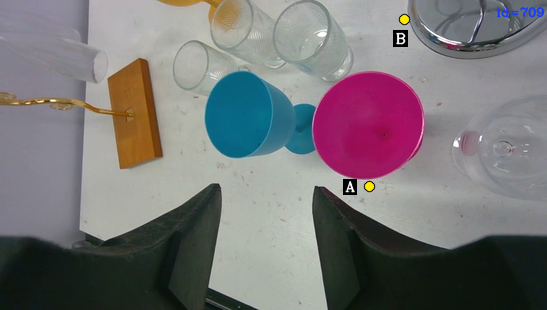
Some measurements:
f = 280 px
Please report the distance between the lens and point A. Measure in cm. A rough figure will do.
~37 cm
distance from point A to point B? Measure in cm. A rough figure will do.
~22 cm
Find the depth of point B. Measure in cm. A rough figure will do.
~35 cm
